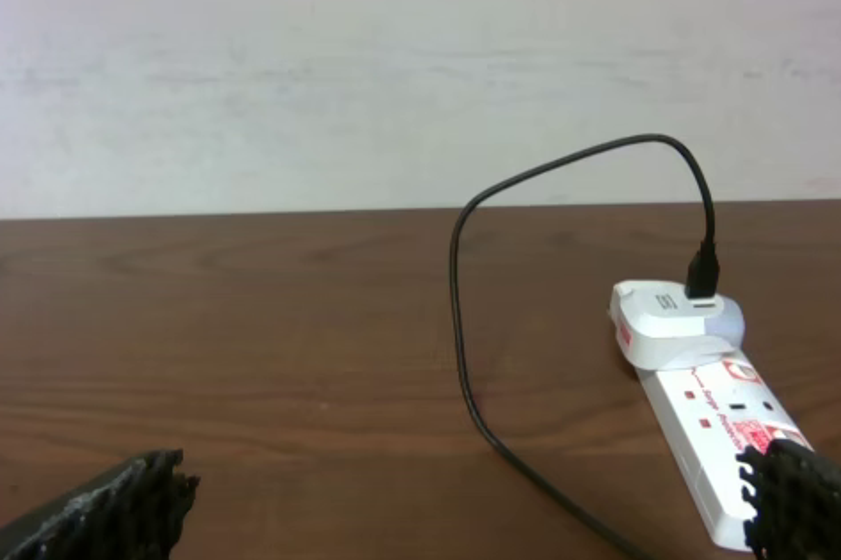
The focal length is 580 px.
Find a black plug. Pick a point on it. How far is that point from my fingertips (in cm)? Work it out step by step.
Where the fingertips would meet: at (452, 502), depth ≈ 9.5 cm
Black plug: at (701, 283), depth ≈ 34.0 cm
Forward = object depth - fingertip depth = 34.0 - 9.5 = 24.5 cm
Right of the fingertips ≈ 14.7 cm
Down from the fingertips ≈ -3.9 cm
Straight-line distance = sqrt(forward^2 + right^2 + down^2) = sqrt(24.5^2 + 14.7^2 + (-3.9)^2) = 28.8 cm
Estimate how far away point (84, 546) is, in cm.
6.9
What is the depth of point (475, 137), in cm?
58.1
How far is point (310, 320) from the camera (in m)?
0.439
